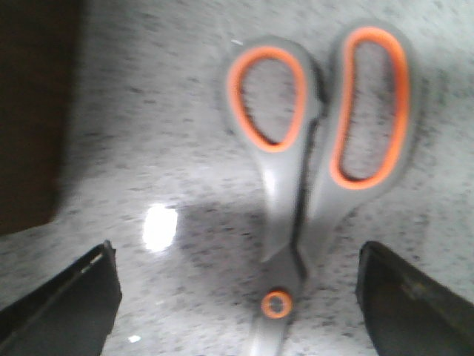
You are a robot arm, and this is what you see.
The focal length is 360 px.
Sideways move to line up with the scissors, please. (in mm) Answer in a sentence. The side-to-side move that centers the gripper on the scissors is 26 mm to the right.
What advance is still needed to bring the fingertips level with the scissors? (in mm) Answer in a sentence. To be level with the scissors, the gripper must still advance 36 mm.
